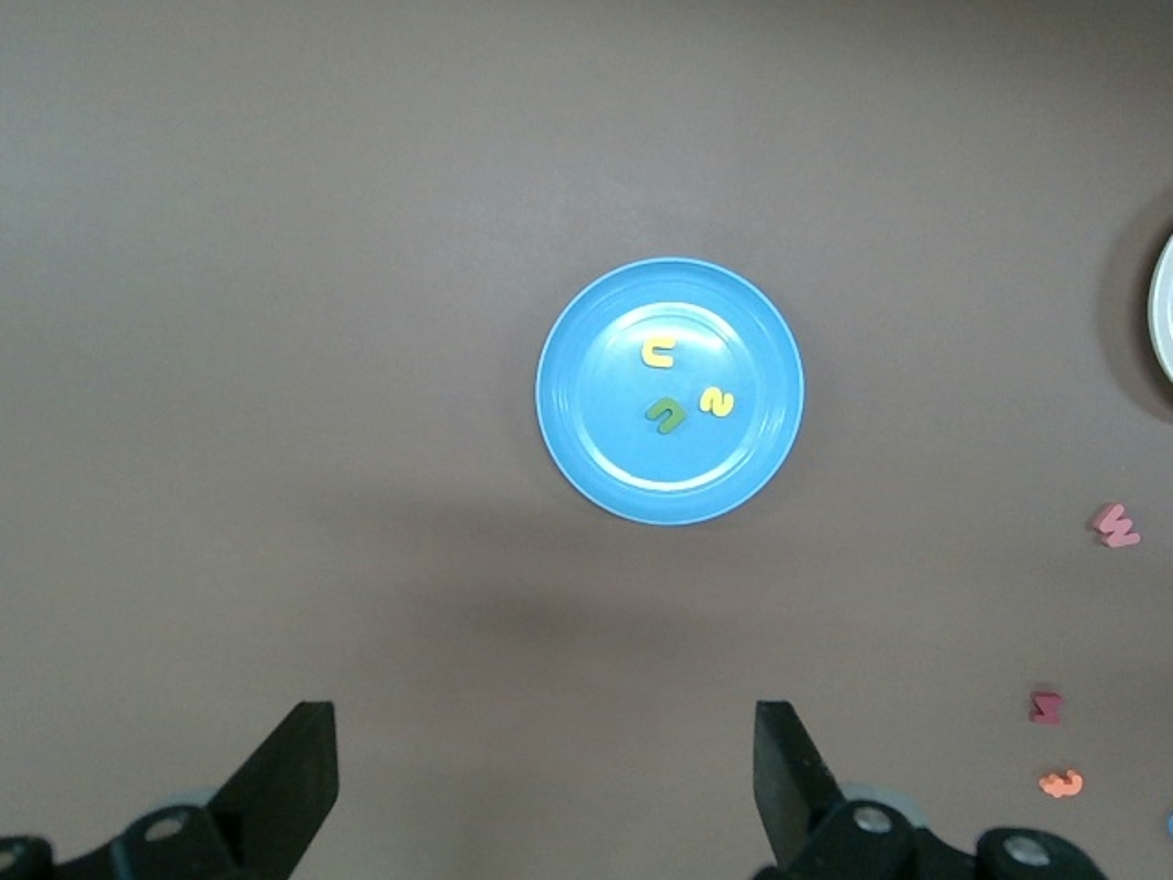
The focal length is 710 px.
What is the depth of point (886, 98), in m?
0.52
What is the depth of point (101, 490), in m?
0.56
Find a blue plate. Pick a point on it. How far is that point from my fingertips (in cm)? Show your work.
Where the fingertips would meet: at (547, 716), depth ≈ 16.4 cm
Blue plate: at (596, 450), depth ≈ 54.6 cm
Forward = object depth - fingertip depth = 54.6 - 16.4 = 38.2 cm
Right of the fingertips ≈ 1.4 cm
Down from the fingertips ≈ -6.1 cm
Total distance = √(forward² + right² + down²) = √(38.2² + 1.4² + (-6.1)²) = 38.7 cm
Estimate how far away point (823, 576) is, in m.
0.57
